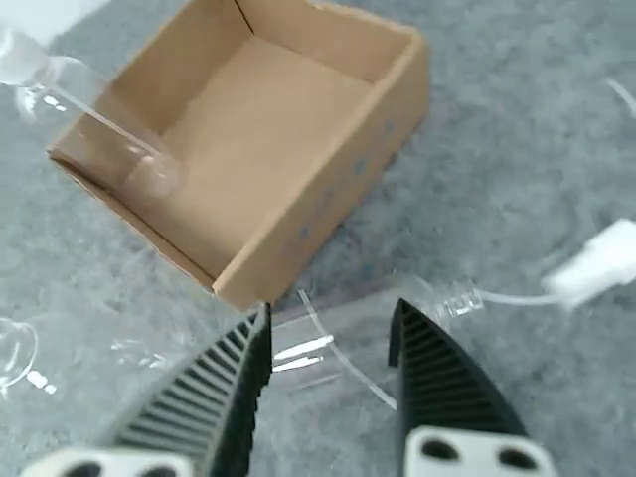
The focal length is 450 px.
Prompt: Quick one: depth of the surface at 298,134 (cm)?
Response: 28.5 centimetres

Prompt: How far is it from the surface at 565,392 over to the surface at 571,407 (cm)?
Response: 0.6 centimetres

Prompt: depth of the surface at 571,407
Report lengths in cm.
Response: 17.7 centimetres

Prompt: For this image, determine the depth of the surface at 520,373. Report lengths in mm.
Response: 188 millimetres

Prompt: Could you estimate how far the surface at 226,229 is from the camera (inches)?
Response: 10.9 inches

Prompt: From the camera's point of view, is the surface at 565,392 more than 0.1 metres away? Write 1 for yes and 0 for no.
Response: 1

